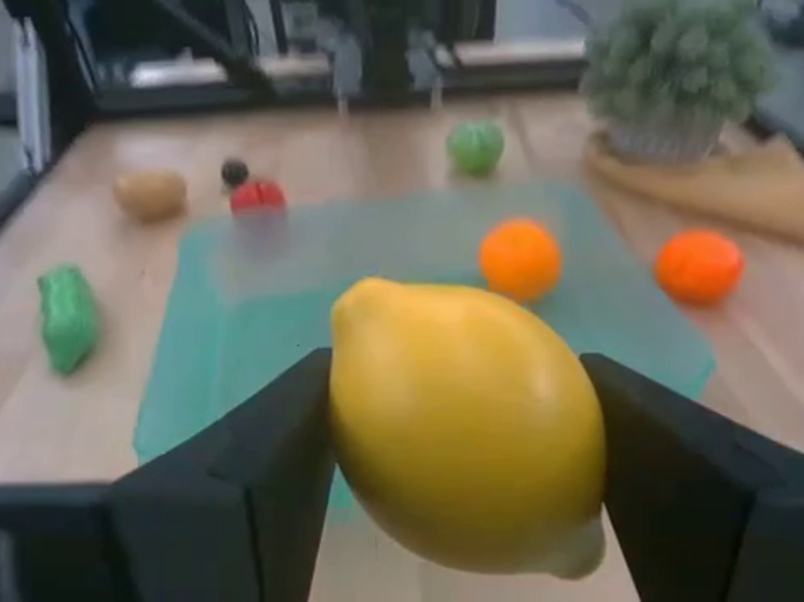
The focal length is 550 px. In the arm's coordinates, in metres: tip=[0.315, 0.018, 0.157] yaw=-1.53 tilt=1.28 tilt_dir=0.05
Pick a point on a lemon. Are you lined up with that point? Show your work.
Lemon: pixel (466, 426)
Going straight down, the gripper lands at: (458, 388)
Error right in the image ≈ -0.001 m
Error up in the image ≈ -0.026 m
Image right, in the arm's axes = (cos(yaw), sin(yaw)) = (cos(-1.53), sin(-1.53)) = (0.041, -0.999)
Image up, in the arm's axes = (-sin(yaw), cos(yaw)) = (0.999, 0.041)
Move = error right × image right + error up × image up = -0.001 × (0.041, -0.999) + (-0.026) × (0.999, 0.041) = (-0.026, 0.000) m
Target = tip + move = (0.315, 0.018) + (-0.026, 0.000) = (0.289, 0.018) m
Distance to move = √((-0.026)² + 0.000²) = 0.026 m
Lined up (within 0.02 m)? 0.026 ≥ 0.02, so no
